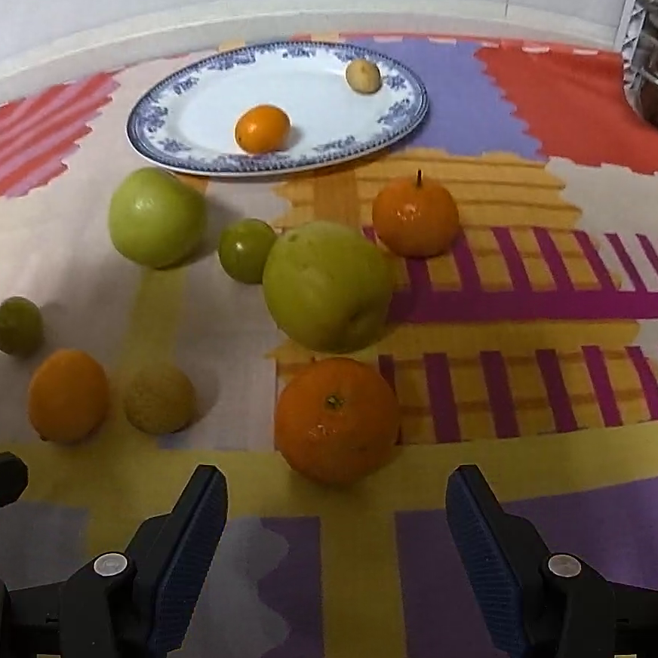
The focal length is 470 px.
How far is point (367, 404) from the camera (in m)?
0.14
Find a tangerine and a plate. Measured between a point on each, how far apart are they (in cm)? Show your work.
Tangerine: at (336, 419), depth ~ 14.0 cm
Plate: at (179, 95), depth ~ 32.0 cm
Difference across the image ~ 25.9 cm
Depth difference = 32.0 - 14.0 = 18.0 cm
Total distance = sqrt(difference across the image**2 + depth difference**2) = sqrt(25.9**2 + 18.0**2) = 31.5 cm
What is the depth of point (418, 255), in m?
0.21
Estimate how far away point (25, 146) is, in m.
0.31
